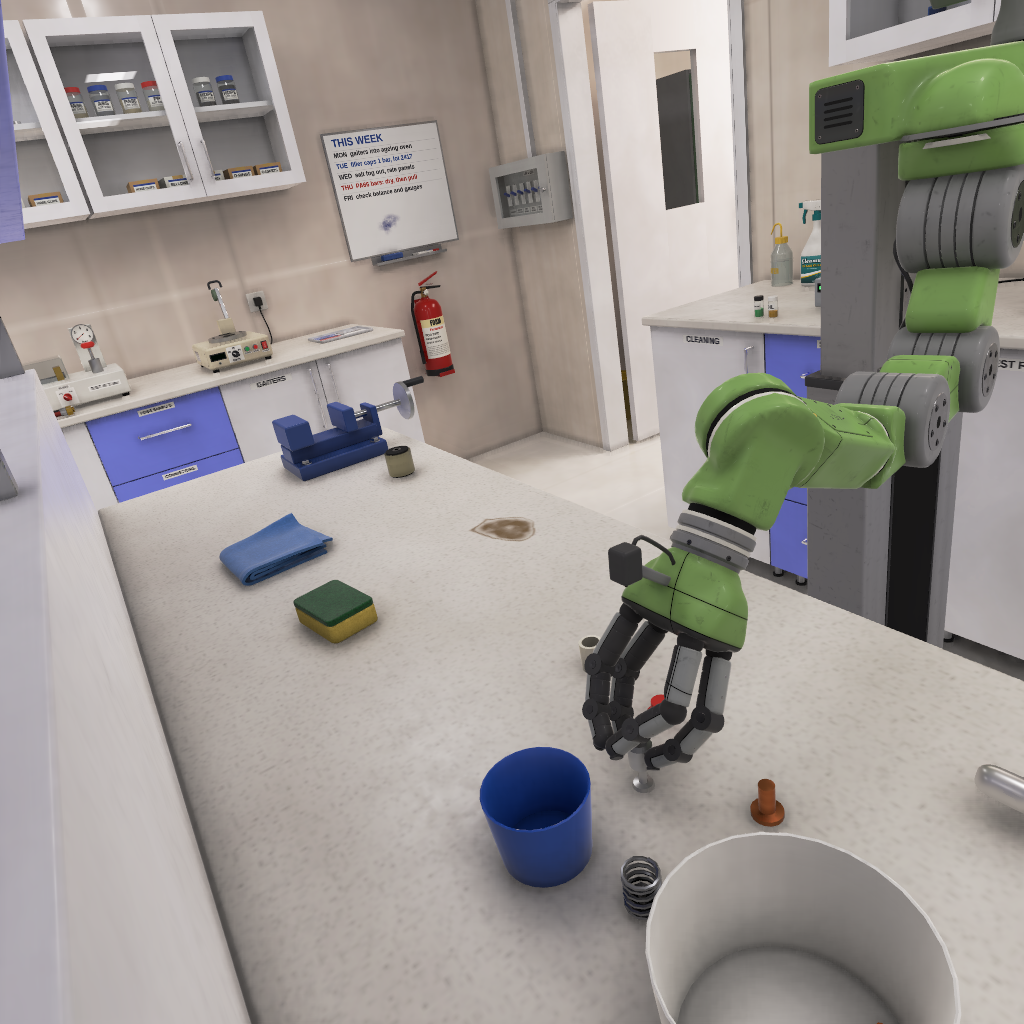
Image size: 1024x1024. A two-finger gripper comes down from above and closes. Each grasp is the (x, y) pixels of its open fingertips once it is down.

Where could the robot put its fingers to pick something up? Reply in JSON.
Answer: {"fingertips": [[480, 831], [601, 804]]}

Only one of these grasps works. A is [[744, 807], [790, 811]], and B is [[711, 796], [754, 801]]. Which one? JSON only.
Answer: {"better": "A", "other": "finger_hits_object"}

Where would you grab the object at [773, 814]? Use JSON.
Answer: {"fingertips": [[742, 805], [792, 810]]}

